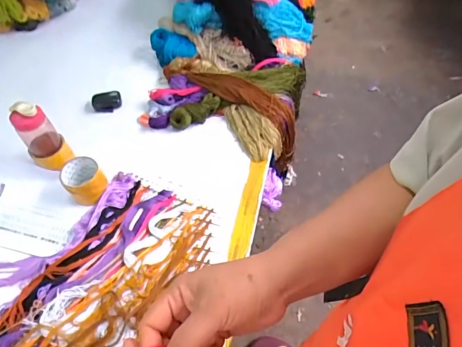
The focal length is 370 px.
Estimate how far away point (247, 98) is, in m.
0.96
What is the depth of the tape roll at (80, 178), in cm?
83.0
